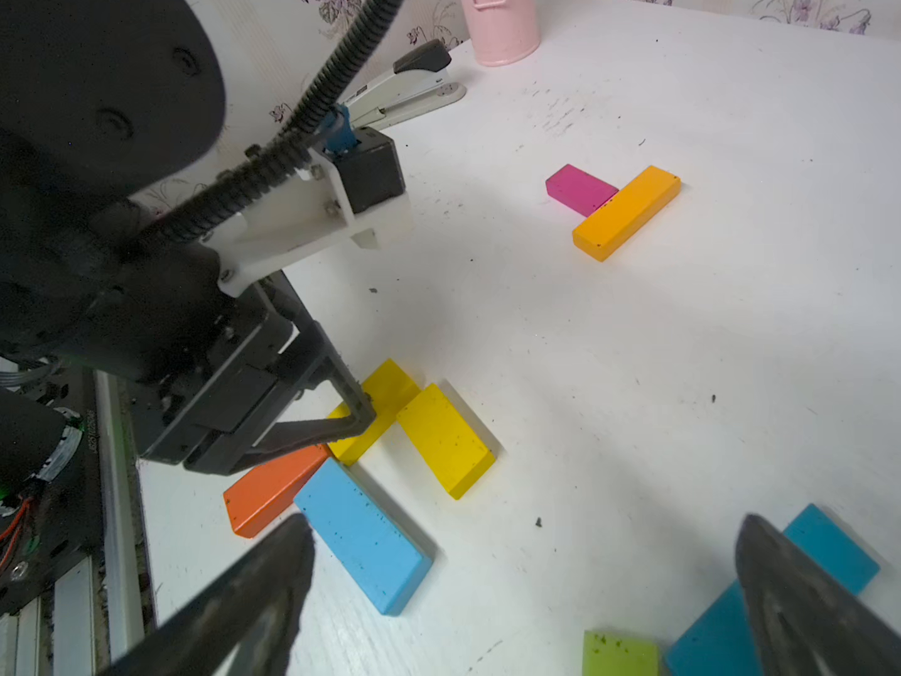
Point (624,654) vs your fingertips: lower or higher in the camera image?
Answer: lower
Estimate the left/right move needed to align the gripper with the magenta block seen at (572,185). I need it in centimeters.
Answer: right by 4.6 centimetres
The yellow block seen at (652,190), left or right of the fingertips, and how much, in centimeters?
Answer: right by 10.4 centimetres
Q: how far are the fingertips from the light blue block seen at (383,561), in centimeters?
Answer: 15.2 centimetres
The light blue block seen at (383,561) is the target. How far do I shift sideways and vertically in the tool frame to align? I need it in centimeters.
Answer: left by 6.6 centimetres and down by 11.7 centimetres
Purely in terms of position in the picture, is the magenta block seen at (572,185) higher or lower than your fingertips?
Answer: higher
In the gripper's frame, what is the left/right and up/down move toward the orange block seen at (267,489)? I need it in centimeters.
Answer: left by 14.7 centimetres and down by 11.8 centimetres
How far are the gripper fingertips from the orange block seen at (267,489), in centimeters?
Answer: 22.0 centimetres
